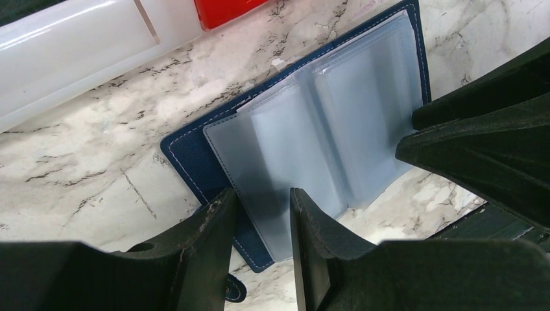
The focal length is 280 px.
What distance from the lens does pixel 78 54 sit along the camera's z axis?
8.3 cm

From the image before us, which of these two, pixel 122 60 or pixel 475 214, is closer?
pixel 122 60

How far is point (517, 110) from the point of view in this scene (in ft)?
0.380

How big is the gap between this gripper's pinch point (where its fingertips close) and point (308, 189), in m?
0.031

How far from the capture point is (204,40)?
0.129 m

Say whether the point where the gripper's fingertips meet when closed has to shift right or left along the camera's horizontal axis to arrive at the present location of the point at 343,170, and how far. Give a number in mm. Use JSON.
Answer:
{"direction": "right", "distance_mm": 48}

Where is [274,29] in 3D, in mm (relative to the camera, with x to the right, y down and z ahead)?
(-2, -64, 139)

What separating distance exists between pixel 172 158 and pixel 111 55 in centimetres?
5.8

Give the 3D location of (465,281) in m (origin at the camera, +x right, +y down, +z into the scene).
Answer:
(0.021, 0.014, 0.031)

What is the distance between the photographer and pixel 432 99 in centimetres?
19.4

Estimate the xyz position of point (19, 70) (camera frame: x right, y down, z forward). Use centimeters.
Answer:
(-7.3, -2.5, 7.8)

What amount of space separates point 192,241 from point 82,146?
83 mm

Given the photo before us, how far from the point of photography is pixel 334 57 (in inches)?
5.84

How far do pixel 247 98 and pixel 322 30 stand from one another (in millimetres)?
55

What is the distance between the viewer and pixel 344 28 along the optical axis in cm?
15.3

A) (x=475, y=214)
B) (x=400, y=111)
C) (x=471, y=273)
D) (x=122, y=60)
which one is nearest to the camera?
(x=471, y=273)

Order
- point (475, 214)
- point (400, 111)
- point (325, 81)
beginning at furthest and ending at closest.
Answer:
point (475, 214) → point (400, 111) → point (325, 81)

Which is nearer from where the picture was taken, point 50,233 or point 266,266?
point 50,233

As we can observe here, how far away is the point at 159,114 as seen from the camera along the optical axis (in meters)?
0.131

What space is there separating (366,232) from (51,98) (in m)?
0.199

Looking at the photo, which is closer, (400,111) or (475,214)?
(400,111)

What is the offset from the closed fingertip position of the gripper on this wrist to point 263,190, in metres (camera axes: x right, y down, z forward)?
(0.000, -0.002, 0.005)

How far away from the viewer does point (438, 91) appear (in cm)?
19.4

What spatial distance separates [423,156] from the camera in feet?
0.512

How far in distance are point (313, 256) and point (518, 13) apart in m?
0.249

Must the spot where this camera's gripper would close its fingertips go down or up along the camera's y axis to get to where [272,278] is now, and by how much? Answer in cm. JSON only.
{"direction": "down", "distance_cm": 6.2}

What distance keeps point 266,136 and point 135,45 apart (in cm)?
7.3
